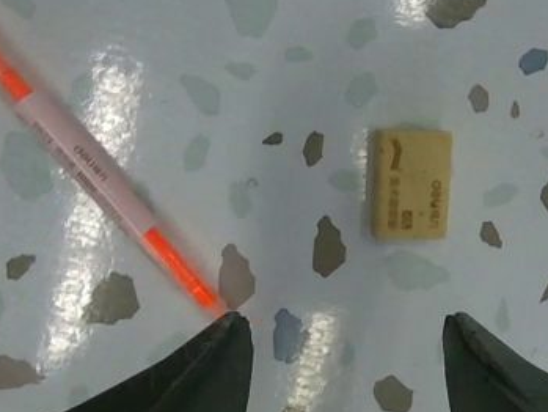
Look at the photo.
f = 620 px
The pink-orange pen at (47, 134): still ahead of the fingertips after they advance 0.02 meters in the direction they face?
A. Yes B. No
A
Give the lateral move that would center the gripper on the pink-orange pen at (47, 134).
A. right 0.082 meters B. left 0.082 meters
B
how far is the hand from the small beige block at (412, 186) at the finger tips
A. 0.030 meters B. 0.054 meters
B
